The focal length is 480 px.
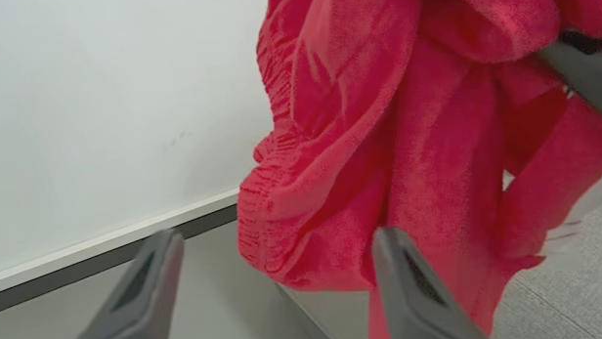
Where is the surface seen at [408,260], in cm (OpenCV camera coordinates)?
(2.1, 1.8, 9.3)

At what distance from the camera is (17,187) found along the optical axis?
607 millimetres

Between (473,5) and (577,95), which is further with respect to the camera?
(577,95)

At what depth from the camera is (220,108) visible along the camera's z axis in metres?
0.77

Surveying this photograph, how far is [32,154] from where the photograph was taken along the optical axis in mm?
601

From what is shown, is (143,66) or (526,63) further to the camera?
(143,66)

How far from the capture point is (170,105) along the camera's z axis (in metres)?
0.70

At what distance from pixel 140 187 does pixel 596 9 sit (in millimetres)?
696

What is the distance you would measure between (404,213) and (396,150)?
0.02 m

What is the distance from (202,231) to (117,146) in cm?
26.5

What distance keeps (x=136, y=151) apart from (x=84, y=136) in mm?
86

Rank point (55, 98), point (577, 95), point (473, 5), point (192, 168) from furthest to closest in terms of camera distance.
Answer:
point (192, 168), point (55, 98), point (577, 95), point (473, 5)

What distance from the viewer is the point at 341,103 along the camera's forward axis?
0.15m

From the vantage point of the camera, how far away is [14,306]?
0.68 meters

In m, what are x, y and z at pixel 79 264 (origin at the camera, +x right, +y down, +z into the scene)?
(-0.353, 0.151, 0.728)

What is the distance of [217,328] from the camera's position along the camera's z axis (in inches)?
27.94

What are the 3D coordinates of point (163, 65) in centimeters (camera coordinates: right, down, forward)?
(-19.2, -14.4, 66.7)

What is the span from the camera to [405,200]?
0.545 ft

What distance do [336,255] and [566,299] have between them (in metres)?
0.31

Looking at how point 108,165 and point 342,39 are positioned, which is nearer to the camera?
point 342,39

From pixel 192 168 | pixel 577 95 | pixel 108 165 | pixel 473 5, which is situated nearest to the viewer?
pixel 473 5

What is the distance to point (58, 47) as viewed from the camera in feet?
1.84

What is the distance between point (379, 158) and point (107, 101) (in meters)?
0.56
